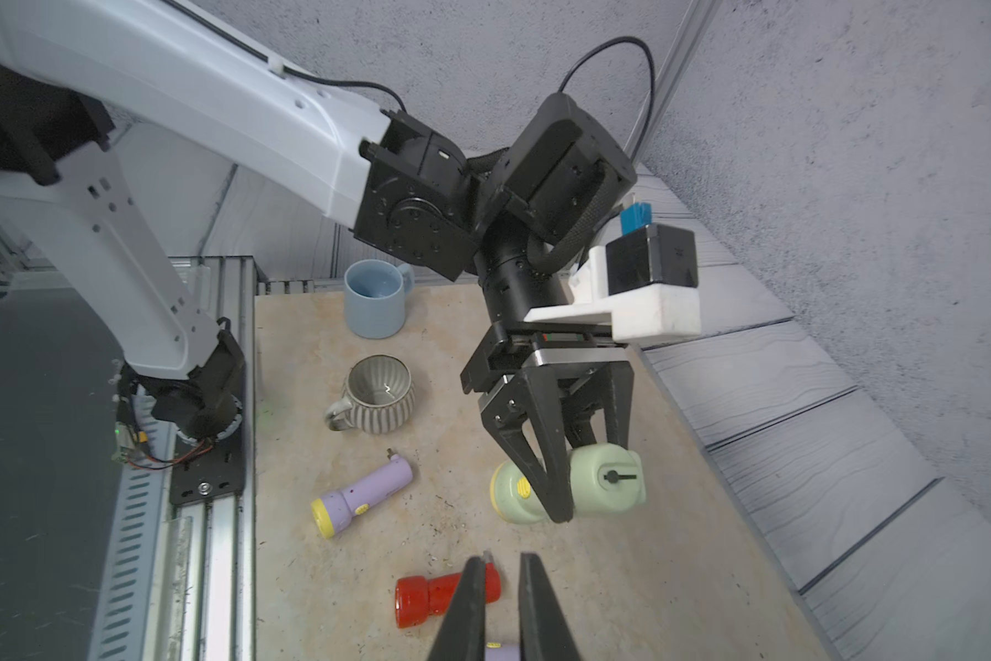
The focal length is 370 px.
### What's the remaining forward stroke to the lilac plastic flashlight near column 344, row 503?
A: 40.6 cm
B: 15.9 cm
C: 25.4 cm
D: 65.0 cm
C

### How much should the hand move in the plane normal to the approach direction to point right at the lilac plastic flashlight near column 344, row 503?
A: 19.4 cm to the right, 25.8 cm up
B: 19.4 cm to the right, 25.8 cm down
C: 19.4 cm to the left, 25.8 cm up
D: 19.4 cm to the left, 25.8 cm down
D

